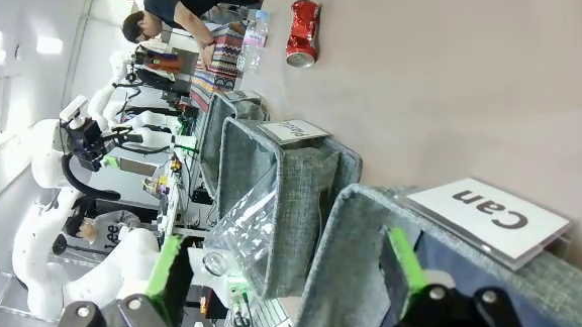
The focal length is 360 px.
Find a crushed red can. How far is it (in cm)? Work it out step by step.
Location: (301, 47)
Endpoints: (291, 32), (315, 34)
Size in the image = √((315 - 291)² + (34 - 32)²) = 24 px
True size ≈ 4.5 cm
Depth = focal length × true size / size in the image = 360 × 4.5 / 24 = 67.5 cm
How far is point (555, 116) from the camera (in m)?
0.222
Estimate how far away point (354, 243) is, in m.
0.352
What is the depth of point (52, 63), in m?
3.924
